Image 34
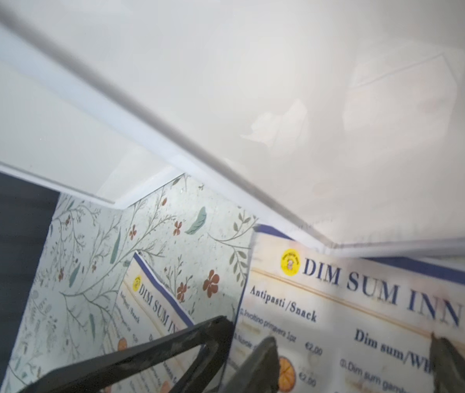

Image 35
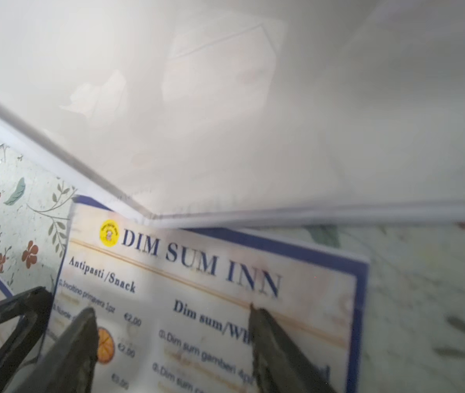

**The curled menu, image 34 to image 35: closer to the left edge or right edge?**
left edge

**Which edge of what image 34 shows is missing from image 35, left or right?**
left

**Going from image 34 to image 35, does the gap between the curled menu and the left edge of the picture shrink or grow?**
shrink

